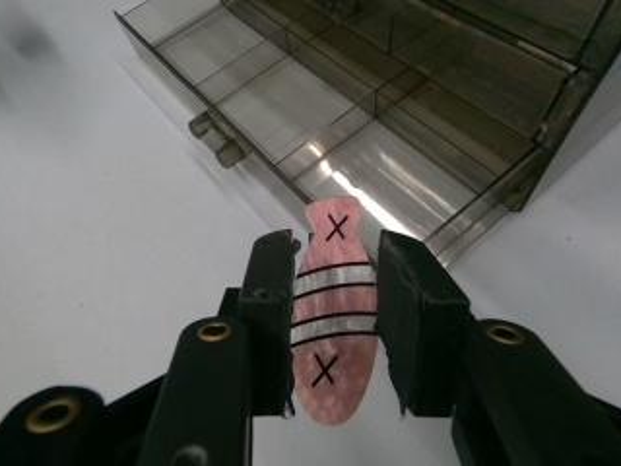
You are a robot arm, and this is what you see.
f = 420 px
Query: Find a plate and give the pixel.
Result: Plate not visible
Query: Estimate, in the real 3D scene, the distance from pixel x=433, y=78 to pixel x=74, y=243.
Result: Approximately 18.0 cm
Query: Can the camera see the open drawer right now? Write 1 for yes and 0 for no.
Result: 1
Query: farther from camera: the scale near x=231, y=228 or pixel x=618, y=257?
Result: Can't see any scale
Query: Is it more than 10 cm from the camera to pixel x=486, y=233? Write 1 for yes and 0 for no.
Result: 1
